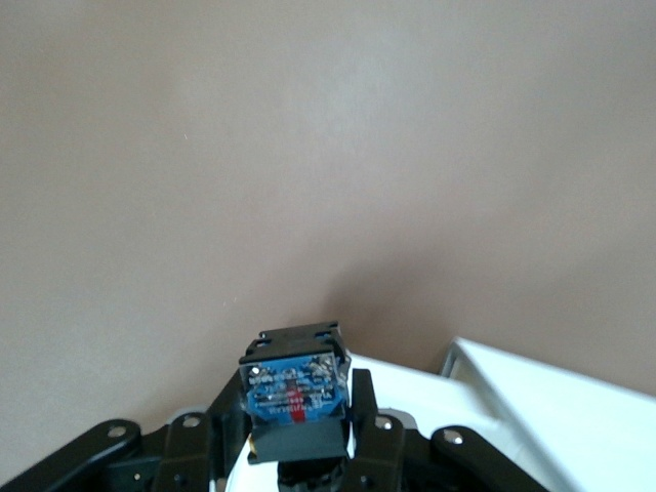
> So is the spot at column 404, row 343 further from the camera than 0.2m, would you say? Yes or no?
Yes.
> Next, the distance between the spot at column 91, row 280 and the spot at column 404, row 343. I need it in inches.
In the real scene, the spot at column 91, row 280 and the spot at column 404, row 343 are separated by 13in, point to point.
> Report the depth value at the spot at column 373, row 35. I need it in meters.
From the viewpoint of this photo, the spot at column 373, row 35 is 0.36m away.
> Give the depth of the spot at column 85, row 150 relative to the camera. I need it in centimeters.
In this image, the depth of the spot at column 85, row 150 is roughly 39cm.
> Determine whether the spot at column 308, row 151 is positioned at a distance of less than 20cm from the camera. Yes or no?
No.
